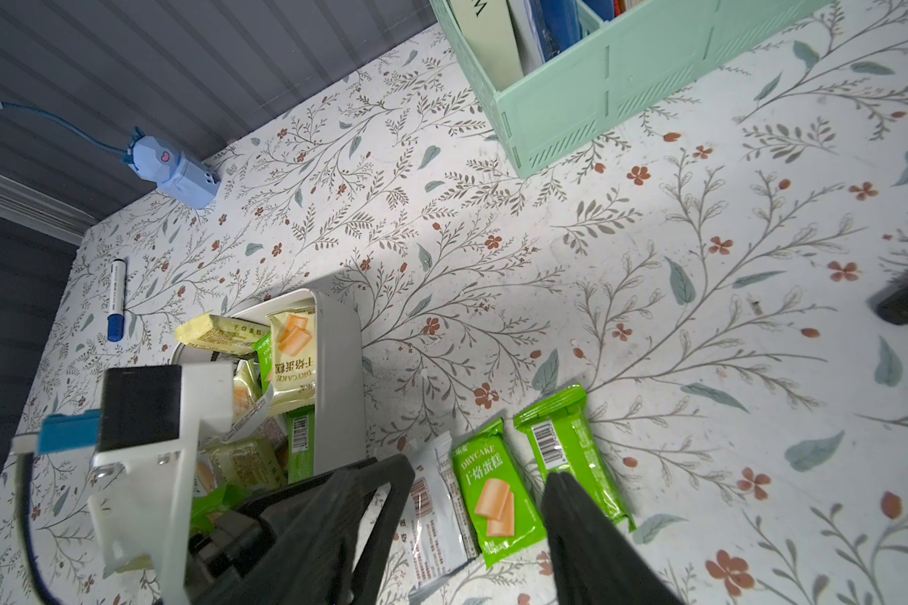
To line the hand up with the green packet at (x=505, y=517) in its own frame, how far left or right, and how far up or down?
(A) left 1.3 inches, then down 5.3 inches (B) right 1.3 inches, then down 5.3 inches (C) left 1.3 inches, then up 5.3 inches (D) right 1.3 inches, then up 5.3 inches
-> B
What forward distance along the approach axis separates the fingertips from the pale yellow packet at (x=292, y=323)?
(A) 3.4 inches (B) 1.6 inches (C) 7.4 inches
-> C
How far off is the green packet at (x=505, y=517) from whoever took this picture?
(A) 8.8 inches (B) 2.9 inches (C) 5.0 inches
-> A
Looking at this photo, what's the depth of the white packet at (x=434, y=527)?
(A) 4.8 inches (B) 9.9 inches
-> B
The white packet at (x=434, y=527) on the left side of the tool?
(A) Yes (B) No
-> A
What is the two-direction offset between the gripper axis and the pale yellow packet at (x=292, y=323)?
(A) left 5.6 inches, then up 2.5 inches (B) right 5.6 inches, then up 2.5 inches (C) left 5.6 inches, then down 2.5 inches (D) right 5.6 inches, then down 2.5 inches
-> C
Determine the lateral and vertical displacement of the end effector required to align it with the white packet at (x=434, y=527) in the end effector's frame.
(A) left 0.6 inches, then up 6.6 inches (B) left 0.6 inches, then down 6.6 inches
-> B
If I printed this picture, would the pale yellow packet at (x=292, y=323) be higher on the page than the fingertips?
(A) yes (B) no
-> A
